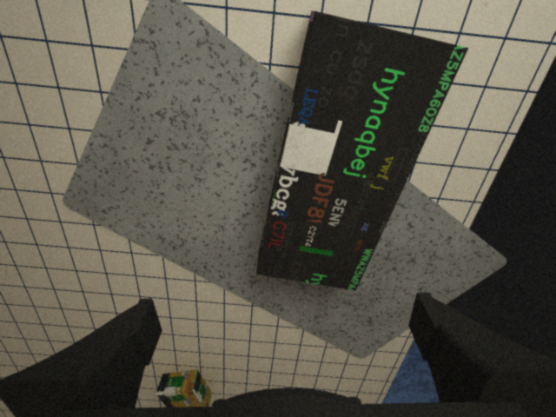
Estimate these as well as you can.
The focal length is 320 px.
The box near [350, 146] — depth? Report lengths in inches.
10.0 inches
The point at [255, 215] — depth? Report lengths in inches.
13.3 inches
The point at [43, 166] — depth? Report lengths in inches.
12.4 inches
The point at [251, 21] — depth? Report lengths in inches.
9.7 inches
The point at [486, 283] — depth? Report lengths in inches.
32.0 inches
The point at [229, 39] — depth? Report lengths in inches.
9.9 inches
